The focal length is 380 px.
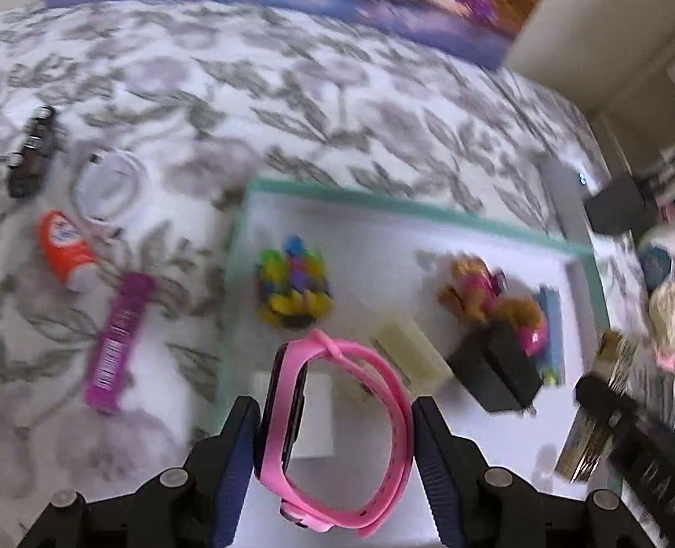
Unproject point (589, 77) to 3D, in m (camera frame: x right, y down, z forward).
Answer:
(0.401, -0.327, 0.449)

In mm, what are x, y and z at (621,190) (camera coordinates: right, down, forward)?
(254, -82, 266)

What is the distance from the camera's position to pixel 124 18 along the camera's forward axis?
0.294m

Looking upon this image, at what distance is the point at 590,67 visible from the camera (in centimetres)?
43.2

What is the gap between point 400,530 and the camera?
18.2 centimetres

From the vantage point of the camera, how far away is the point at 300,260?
0.635 feet

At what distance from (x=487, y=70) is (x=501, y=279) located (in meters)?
0.335

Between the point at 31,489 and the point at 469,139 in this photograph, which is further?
the point at 469,139

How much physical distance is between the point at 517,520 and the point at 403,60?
0.417m

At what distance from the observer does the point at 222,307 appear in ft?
0.692

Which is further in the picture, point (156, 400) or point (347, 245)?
point (347, 245)

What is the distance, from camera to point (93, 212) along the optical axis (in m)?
0.208

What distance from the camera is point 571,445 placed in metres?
0.146

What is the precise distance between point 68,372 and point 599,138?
74.6cm

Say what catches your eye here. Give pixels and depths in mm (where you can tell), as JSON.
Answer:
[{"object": "orange bottle", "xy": [64, 249], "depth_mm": 177}, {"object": "black block", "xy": [494, 373], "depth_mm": 197}, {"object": "lighter", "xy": [581, 446], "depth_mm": 140}, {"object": "cream hair clip", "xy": [411, 357], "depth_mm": 198}, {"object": "purple tube", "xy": [120, 342], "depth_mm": 177}, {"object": "pink wristband watch", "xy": [333, 441]}]

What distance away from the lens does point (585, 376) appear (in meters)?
0.152

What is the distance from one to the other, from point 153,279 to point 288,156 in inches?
5.06

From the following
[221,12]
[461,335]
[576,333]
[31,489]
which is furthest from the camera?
[221,12]
